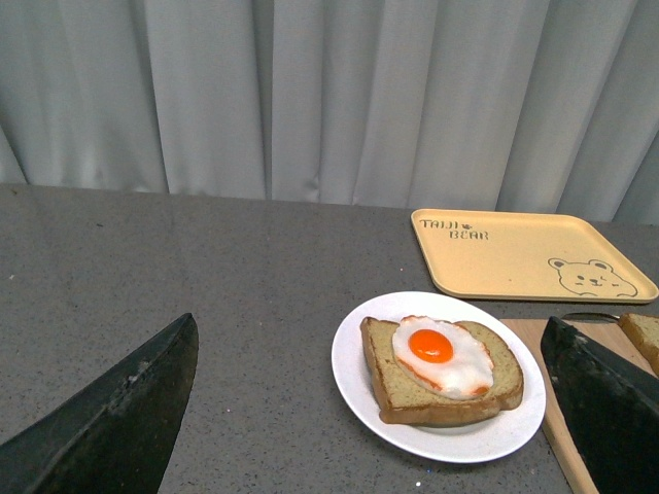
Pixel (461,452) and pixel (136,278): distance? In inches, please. 16.7 in
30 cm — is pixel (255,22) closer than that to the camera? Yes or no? No
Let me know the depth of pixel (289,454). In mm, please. 338 mm
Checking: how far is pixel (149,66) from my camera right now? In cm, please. 62.3 cm
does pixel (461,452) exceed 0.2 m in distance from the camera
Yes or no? Yes
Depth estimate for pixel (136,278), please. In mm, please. 525 mm
